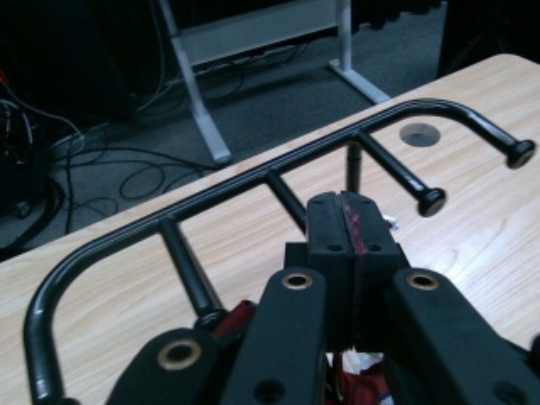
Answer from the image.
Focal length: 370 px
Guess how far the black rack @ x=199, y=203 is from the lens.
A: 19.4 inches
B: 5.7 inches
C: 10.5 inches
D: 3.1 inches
B
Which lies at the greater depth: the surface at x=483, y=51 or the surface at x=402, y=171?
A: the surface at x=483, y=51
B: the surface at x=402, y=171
A
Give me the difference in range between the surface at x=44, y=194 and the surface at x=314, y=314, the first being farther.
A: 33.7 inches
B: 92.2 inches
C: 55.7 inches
C
